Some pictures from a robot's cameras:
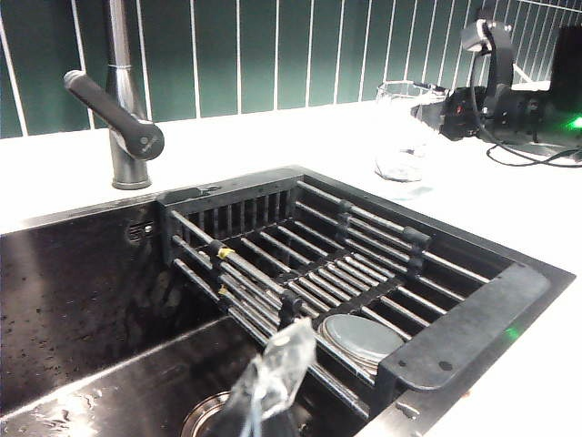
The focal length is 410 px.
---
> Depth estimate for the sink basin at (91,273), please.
45.2 centimeters
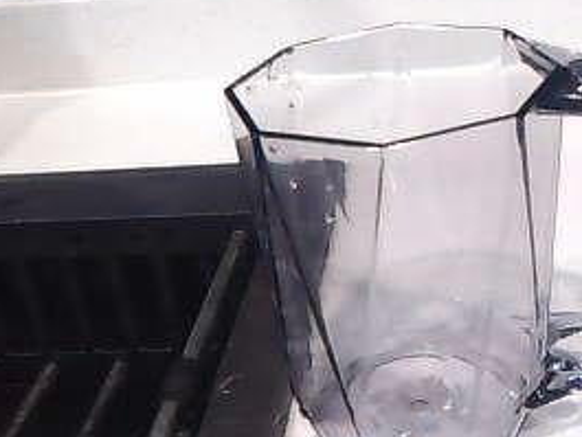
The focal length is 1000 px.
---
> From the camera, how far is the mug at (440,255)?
22.9 centimeters
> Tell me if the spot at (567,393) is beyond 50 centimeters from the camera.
No
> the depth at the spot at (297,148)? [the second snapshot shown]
22.3 centimeters
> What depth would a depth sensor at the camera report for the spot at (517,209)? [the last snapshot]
22.8 centimeters
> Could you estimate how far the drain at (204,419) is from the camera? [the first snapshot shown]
45.8 centimeters
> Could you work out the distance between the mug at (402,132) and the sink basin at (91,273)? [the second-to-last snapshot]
39.0 centimeters
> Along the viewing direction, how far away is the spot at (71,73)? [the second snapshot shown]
55.9 centimeters
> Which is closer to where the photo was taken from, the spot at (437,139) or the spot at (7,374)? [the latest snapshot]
The spot at (437,139)
